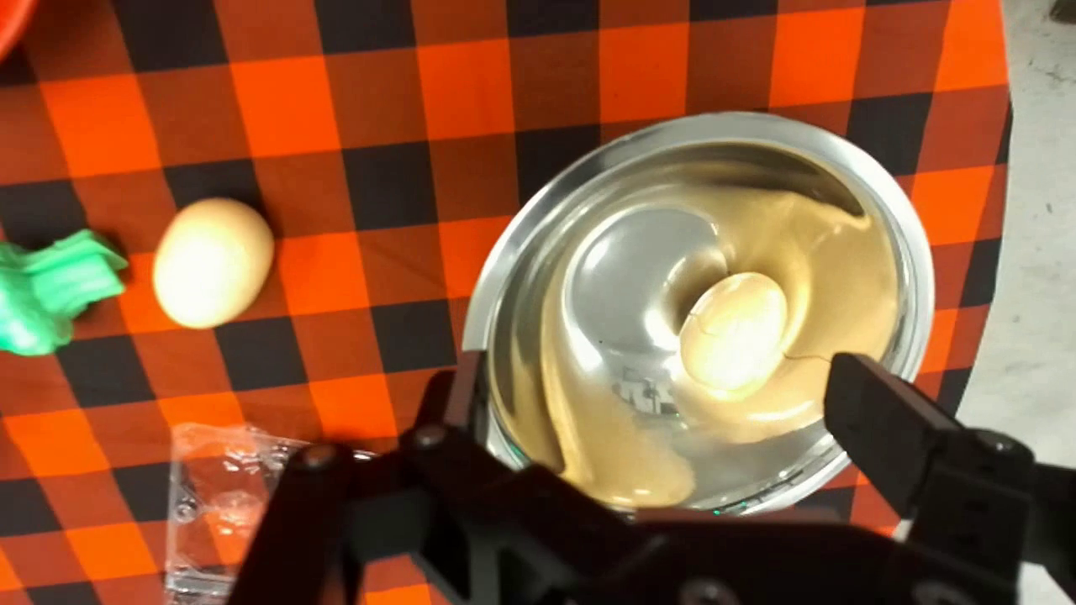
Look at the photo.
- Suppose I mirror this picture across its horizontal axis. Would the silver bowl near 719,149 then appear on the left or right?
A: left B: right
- B: right
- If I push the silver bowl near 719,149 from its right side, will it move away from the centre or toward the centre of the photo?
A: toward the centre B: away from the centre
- A: toward the centre
